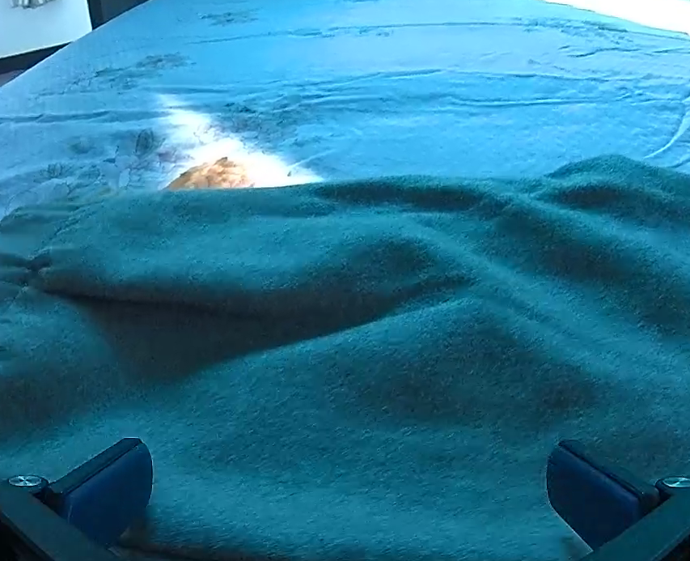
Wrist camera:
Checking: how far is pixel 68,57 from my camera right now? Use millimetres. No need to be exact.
From the viewpoint of this photo, pixel 68,57 is 681 mm away.
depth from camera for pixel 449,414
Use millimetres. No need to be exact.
Pixel 449,414 appears at a camera distance of 185 mm.
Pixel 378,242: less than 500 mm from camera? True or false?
true
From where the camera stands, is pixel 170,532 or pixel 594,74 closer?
Comparing pixel 170,532 with pixel 594,74, the nearer to the camera is pixel 170,532.
